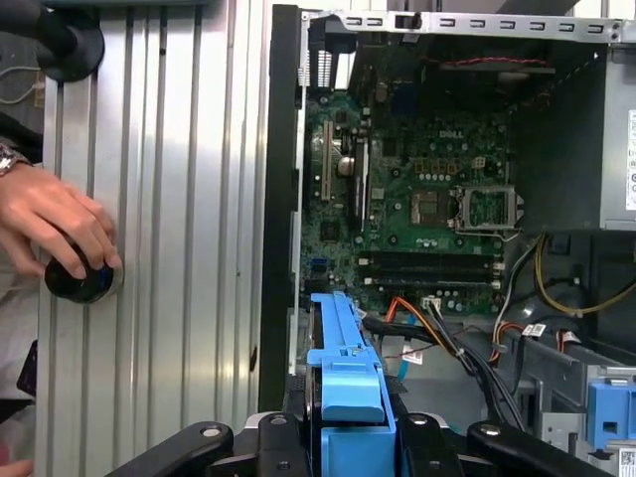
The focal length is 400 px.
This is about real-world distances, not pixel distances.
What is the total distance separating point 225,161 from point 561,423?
410mm

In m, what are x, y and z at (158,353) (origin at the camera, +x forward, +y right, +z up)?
(0.461, -0.185, -0.130)

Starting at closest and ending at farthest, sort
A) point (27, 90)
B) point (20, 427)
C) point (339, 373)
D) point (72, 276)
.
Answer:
point (339, 373)
point (72, 276)
point (20, 427)
point (27, 90)

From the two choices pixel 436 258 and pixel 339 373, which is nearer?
pixel 339 373

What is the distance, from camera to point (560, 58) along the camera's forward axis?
315 millimetres

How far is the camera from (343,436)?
0.359ft

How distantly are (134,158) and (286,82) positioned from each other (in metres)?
0.262

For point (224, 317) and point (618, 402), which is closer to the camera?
point (618, 402)

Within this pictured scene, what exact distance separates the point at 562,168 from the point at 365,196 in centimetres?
17.7

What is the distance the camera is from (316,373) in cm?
13.5

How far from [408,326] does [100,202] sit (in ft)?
1.234

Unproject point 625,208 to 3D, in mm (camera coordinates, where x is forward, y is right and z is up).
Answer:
(300, 239, 27)

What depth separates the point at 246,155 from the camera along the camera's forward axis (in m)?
0.461

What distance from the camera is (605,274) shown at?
1.398 ft

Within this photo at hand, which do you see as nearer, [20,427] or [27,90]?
[20,427]

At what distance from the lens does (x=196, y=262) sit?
1.513ft

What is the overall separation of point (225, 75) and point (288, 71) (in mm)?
210

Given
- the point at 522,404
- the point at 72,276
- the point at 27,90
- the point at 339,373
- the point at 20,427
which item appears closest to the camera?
the point at 339,373

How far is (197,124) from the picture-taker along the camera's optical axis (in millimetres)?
461

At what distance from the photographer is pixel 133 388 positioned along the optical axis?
1.514 ft

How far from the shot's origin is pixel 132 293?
1.512ft

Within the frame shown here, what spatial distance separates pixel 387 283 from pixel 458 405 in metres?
0.170

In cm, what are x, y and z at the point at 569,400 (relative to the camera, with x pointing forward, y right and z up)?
(31.5, 20.5, -12.8)
